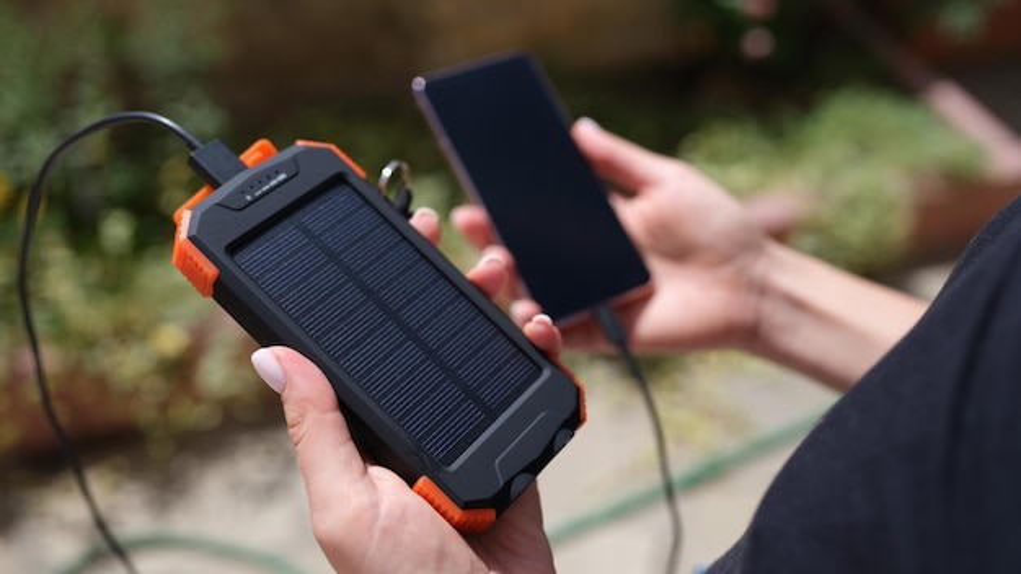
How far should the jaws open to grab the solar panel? Approximately 44 mm.
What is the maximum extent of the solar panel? Approximately 95 mm.
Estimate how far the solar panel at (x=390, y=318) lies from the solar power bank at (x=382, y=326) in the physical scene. Approximately 5 mm.
